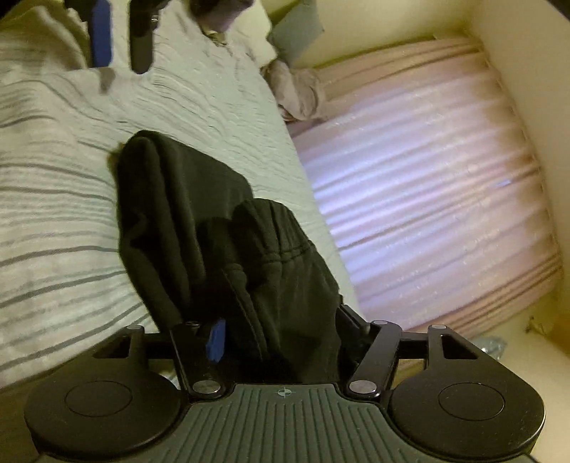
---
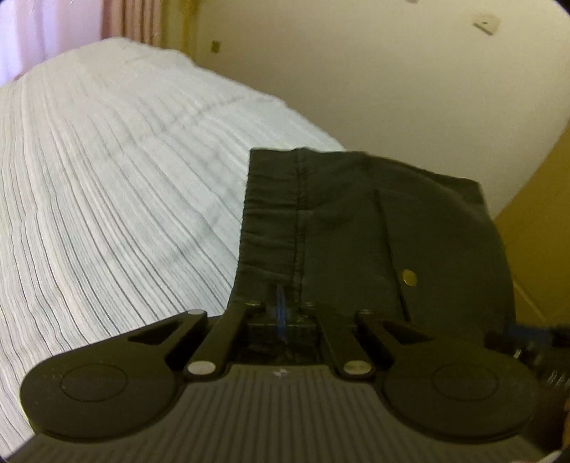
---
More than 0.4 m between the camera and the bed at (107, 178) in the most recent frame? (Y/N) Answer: N
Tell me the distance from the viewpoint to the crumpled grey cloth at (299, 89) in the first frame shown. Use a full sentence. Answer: The crumpled grey cloth at (299, 89) in the first frame shown has a depth from the camera of 1.60 m.
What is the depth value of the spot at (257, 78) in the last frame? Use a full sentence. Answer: Relative to the camera, the spot at (257, 78) in the last frame sits at a depth of 1.23 m.
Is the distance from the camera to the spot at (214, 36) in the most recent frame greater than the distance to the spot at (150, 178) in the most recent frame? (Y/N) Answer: Y
